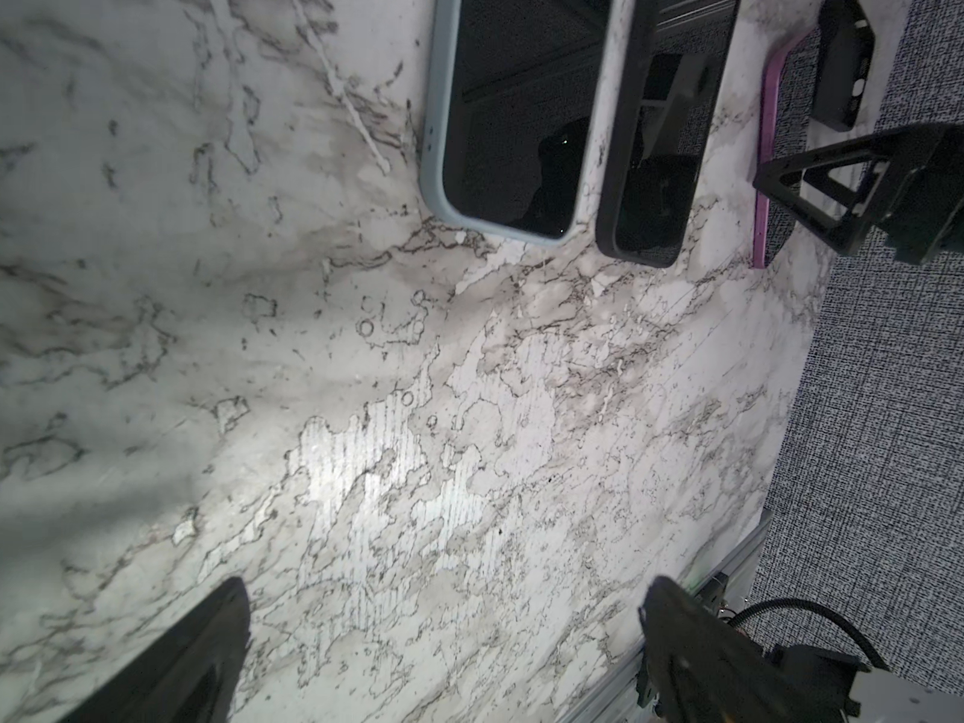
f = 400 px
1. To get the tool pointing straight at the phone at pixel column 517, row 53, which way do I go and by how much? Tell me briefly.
27 mm to the right and 115 mm up, then it's aligned.
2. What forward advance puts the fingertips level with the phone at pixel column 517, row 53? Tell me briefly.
About 100 mm, forward only.
